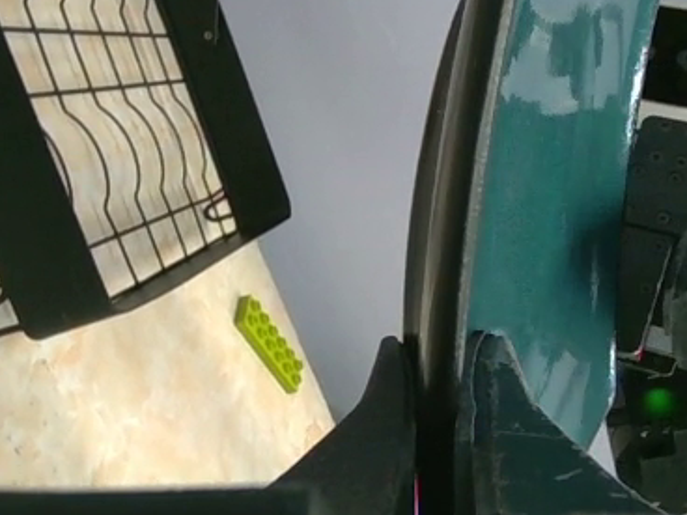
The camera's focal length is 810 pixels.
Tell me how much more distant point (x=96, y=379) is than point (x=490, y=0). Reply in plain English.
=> The range offset of point (x=96, y=379) beyond point (x=490, y=0) is 38.4 cm.
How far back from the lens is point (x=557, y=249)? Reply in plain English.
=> Point (x=557, y=249) is at a depth of 19.2 cm.
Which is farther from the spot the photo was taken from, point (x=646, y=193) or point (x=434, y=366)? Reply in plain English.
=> In this photo, of point (x=646, y=193) and point (x=434, y=366), the more distant one is point (x=646, y=193).
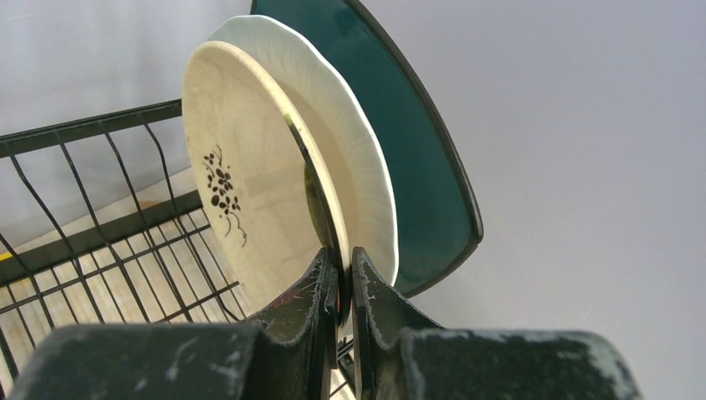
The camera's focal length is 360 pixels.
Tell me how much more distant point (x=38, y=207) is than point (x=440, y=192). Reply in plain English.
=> The range offset of point (x=38, y=207) beyond point (x=440, y=192) is 21.6 cm.
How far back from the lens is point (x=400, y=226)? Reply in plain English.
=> Point (x=400, y=226) is at a depth of 17.1 cm.
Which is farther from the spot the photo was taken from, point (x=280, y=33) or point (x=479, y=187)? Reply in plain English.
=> In this photo, of point (x=280, y=33) and point (x=479, y=187), the more distant one is point (x=479, y=187).
